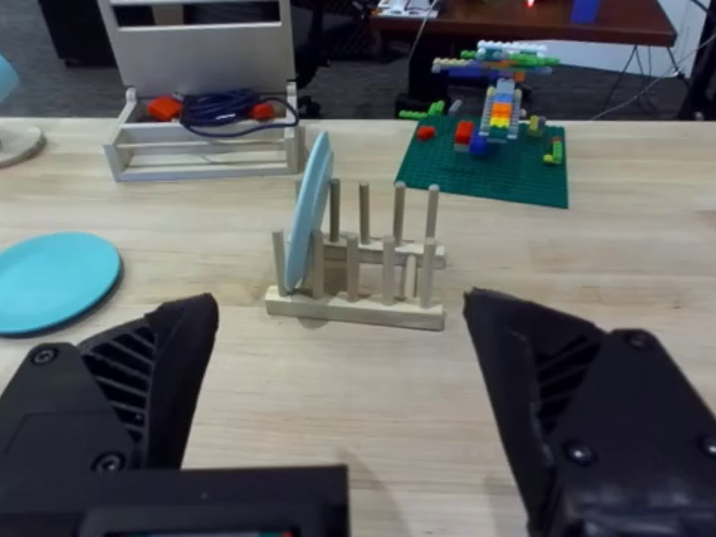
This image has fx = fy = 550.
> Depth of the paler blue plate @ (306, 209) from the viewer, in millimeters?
337 mm
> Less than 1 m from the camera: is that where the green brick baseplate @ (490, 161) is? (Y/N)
Y
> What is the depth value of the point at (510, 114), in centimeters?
49.0 cm
